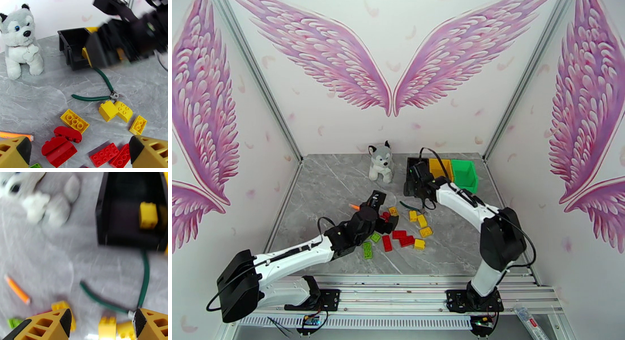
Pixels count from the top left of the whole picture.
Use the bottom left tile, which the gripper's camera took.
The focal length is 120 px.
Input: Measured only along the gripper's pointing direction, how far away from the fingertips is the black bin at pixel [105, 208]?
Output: Roughly 0.137 metres.
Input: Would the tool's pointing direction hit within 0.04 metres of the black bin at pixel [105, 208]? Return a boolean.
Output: False
